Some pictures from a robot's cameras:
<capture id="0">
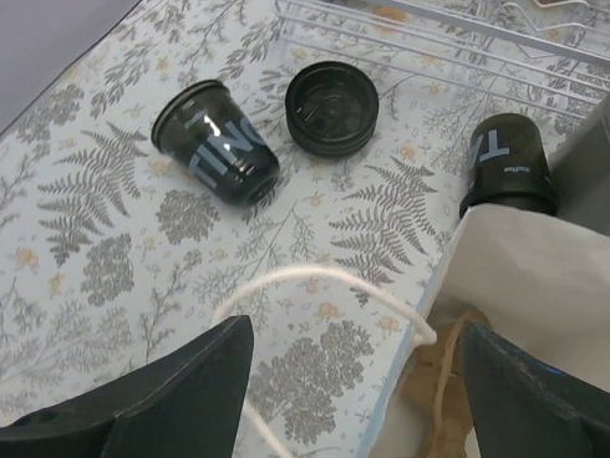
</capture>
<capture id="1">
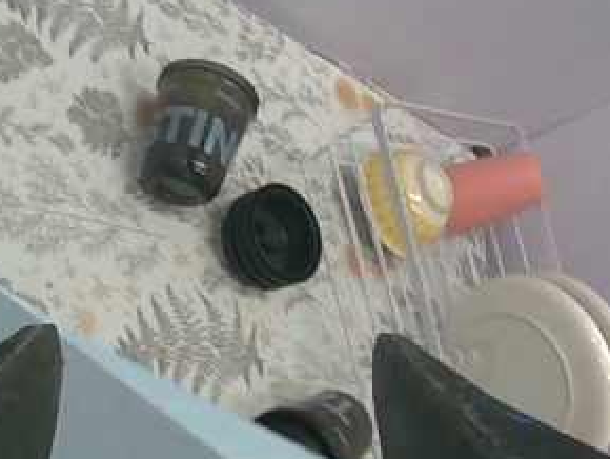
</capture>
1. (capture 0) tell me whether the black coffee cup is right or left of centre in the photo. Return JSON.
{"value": "left"}
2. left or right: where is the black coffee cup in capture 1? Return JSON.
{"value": "left"}
